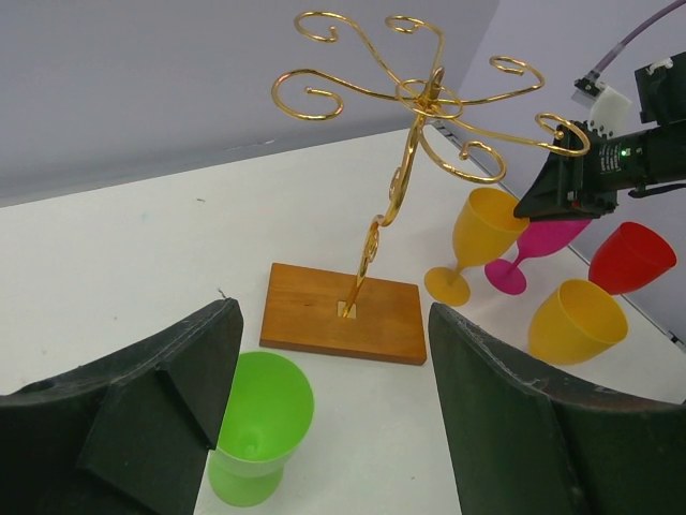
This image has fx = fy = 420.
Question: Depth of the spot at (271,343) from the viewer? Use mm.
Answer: I'd say 505 mm.

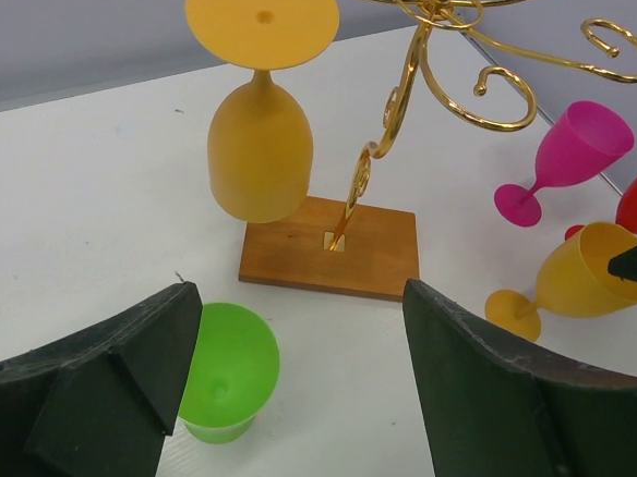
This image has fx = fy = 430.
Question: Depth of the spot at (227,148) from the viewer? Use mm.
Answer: I'd say 284 mm.

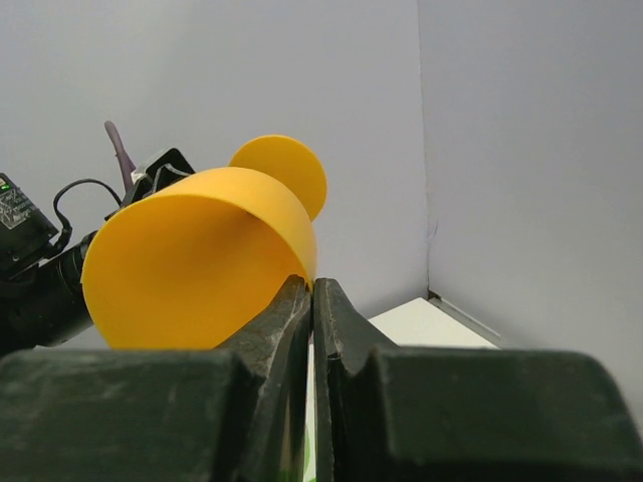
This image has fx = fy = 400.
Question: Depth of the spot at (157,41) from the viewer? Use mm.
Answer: I'd say 549 mm.

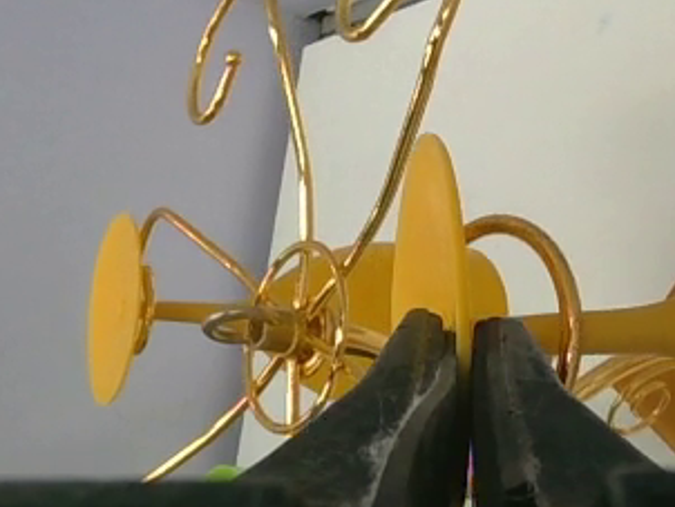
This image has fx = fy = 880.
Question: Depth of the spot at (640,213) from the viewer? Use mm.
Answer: I'd say 560 mm.

